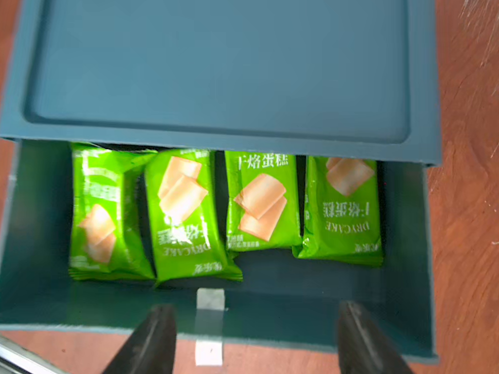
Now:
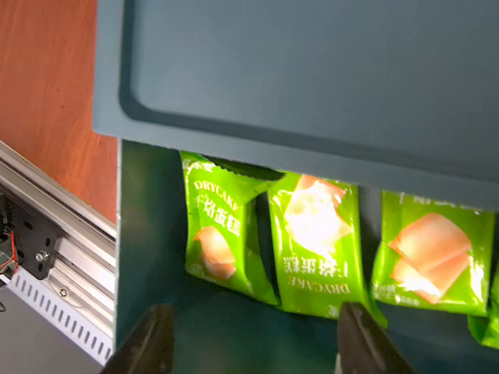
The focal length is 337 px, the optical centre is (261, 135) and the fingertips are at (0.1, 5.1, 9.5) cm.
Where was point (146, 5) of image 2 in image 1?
[51, 37]
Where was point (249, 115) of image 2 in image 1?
[124, 114]
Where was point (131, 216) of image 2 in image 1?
[23, 215]
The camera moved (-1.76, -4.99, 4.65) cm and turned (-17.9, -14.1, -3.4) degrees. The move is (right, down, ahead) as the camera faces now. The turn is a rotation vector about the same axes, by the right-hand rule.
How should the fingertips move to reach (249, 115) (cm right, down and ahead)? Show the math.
Same point in image 1: (124, 114)
Lens distortion: small
Without the rotation = (124, 114) rotated by (17.9, 14.1, 3.4) degrees = (212, 1)
Parallax in y = 1 - 115 = -114 px
Pixels from centre = 1 - 135 = -134 px
Depth = (focal length · move down - pixels from centre · move ahead) / parallax = (337 · (-4.99) - (-134) · 4.65) / (-114) = (-1681.63 - (-623.1)) / (-114) = -1058.53 / (-114) = 9.3 cm
Right of the camera = (x - centre x) · depth / focal length = (249 - 261) · 9.3 / 337 = -0.3 cm
Down from the camera = (y - centre y) · depth / focal length = (115 - 135) · 9.3 / 337 = -0.6 cm
From the fingertips = (right, down, depth) - fingertips = (-0.3, -0.6, 9.3) - (0.1, 5.1, 9.5) = (-0.4, -5.7, -0.2) cm
Would the fingertips close on that exact spot? no
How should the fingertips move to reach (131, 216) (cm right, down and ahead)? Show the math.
Same point in image 1: (23, 215)
Lens distortion: small
Without the rotation = (23, 215) rotated by (17.9, 14.1, 3.4) degrees = (133, 95)
Parallax in y = 95 - 216 = -121 px
Pixels from centre = 95 - 135 = -40 px
Depth = (focal length · move down - pixels from centre · move ahead) / parallax = (337 · (-4.99) - (-40) · 4.65) / (-121) = (-1681.63 - (-186)) / (-121) = -1495.63 / (-121) = 12.4 cm
Right of the camera ≈ -4.7 cm
Down from the camera ≈ 2.8 cm
From the fingertips = (right, down, depth) - fingertips = (-4.7, 2.8, 12.4) - (0.1, 5.1, 9.5) = (-4.8, -2.3, 2.9) cm
Would the fingertips close on that exact spot? no
